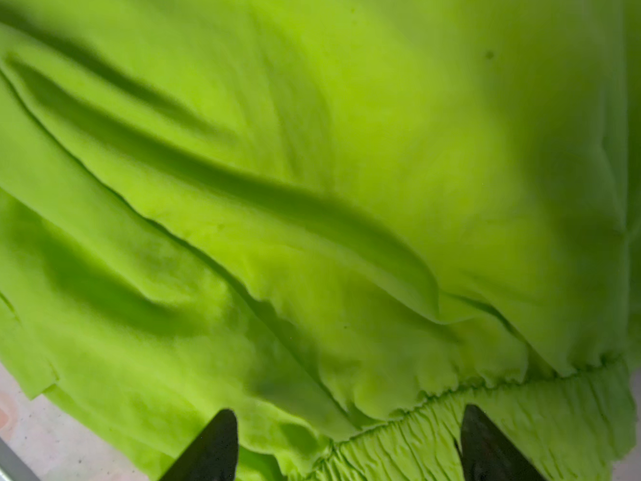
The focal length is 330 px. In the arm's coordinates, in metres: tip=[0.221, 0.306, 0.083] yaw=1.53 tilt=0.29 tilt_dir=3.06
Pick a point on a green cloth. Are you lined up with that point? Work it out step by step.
Green cloth: pixel (337, 186)
Going straight down, the gripper lands at: (337, 354)
Offset right in the image ~ -0.001 m
Offset up in the image ~ 0.062 m
Image right, in the arm's axes = (cos(yaw), sin(yaw)) = (cos(1.53), sin(1.53)) = (0.041, 0.999)
Image up, in the arm's axes = (-sin(yaw), cos(yaw)) = (-0.999, 0.041)
Move = offset right * image right + offset up * image up = -0.001 * (0.041, 0.999) + 0.062 * (-0.999, 0.041) = (-0.062, 0.002) m
New position = tip + move = (0.221, 0.306) + (-0.062, 0.002) = (0.159, 0.308) m
Distance to move = sqrt((-0.062)**2 + 0.002**2) = 0.062 m
Lined up (within 0.02 m)? 0.062 >= 0.02, so no
